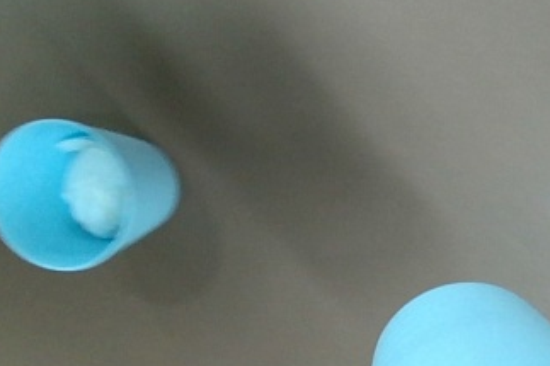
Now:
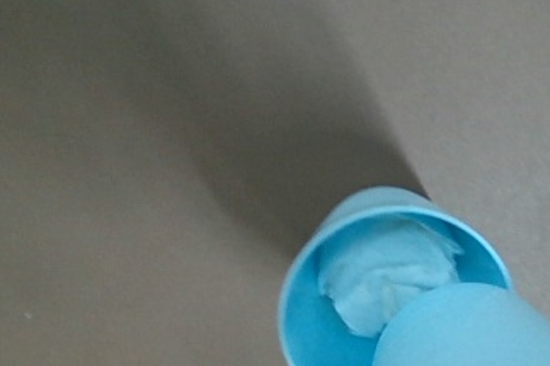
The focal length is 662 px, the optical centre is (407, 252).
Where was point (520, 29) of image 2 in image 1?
[173, 10]
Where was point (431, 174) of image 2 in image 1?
[150, 123]
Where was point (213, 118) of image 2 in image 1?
[10, 125]
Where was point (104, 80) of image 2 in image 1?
out of view
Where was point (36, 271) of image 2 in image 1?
out of view
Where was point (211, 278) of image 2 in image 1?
hidden
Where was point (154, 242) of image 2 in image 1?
out of view
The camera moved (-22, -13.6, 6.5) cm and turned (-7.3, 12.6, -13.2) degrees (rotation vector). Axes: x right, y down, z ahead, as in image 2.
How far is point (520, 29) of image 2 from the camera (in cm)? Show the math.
Match in image 1: (173, 10)
Lens distortion: small
With the camera's turn undone = (173, 10) rotated by (7.3, -12.6, 13.2) degrees = (57, -198)
Disparity in x = 57 - 520 = -463 px
Pixels from centre = 57 - 407 = -350 px
Depth = (focal length * move right - pixels from centre * move ahead) / disparity = (662 * (-22) - (-350) * 6.5) / (-463) = (-14564 - (-2275)) / (-463) = -12289 / (-463) = 26.5 cm
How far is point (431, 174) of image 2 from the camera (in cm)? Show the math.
Match in image 1: (150, 123)
Lens distortion: small
With the camera's turn undone = (150, 123) rotated by (7.3, -12.6, 13.2) degrees = (4, -72)
Disparity in x = 4 - 431 = -427 px
Pixels from centre = 4 - 407 = -403 px
Depth = (focal length * move right - pixels from centre * move ahead) / disparity = (662 * (-22) - (-403) * 6.5) / (-427) = (-14564 - (-2619.5)) / (-427) = -11944.5 / (-427) = 28.0 cm
